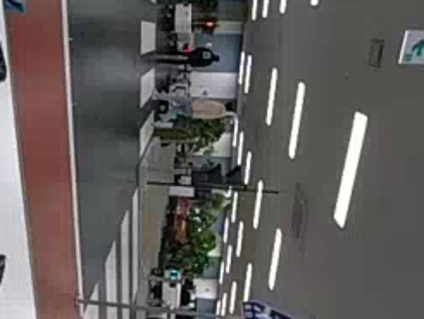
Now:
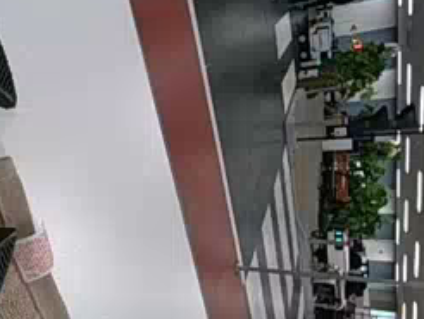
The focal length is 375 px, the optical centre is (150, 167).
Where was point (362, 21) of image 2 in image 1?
[212, 89]
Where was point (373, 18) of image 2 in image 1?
[220, 88]
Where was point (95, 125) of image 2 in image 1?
out of view
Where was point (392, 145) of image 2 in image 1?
[224, 197]
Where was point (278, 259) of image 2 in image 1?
[117, 293]
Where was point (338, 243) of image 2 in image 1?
[172, 281]
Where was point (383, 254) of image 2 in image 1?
[208, 292]
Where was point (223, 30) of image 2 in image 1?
[93, 74]
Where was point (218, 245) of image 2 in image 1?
[61, 277]
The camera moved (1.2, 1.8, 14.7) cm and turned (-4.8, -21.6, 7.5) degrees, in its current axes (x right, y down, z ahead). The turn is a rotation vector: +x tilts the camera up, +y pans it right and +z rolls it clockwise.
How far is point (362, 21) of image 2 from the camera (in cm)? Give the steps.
In image 1: (212, 89)
Lens distortion: small
With the camera's turn undone = (212, 89) rotated by (4.8, 21.6, -7.5) degrees = (363, 22)
Shift in x = 363 - 362 = 1 px, too small to triangulate
Estimated depth: about 1158.8 cm
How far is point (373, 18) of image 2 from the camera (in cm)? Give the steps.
In image 1: (220, 88)
Lens distortion: small
With the camera's turn undone = (220, 88) rotated by (4.8, 21.6, -7.5) degrees = (373, 18)
Shift in x = 373 - 373 = 0 px, too small to triangulate
Estimated depth: about 1146.8 cm
